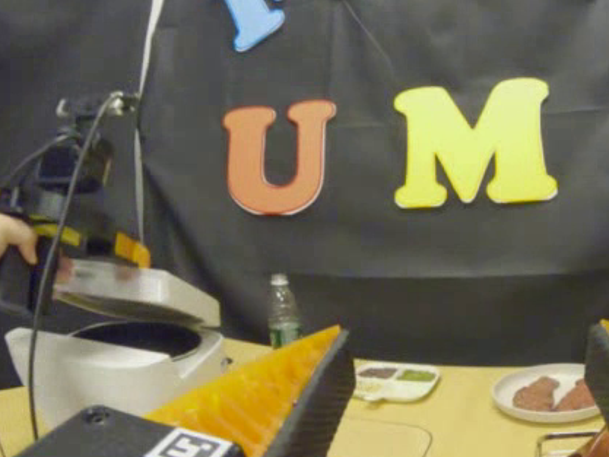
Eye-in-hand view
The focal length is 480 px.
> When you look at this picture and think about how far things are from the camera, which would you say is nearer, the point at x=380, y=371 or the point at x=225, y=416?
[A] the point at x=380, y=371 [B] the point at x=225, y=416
B
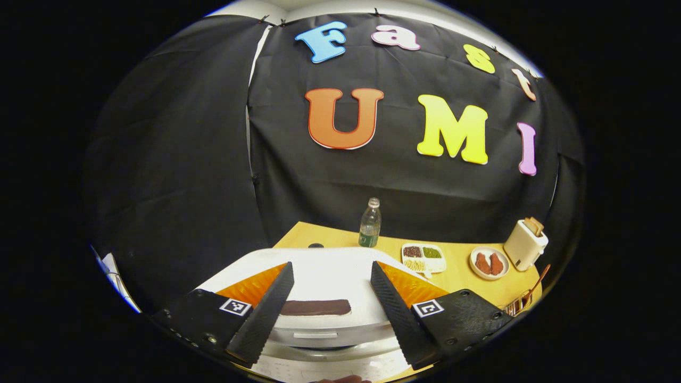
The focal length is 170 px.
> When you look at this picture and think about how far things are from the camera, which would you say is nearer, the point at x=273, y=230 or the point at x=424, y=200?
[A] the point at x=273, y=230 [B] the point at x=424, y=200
B
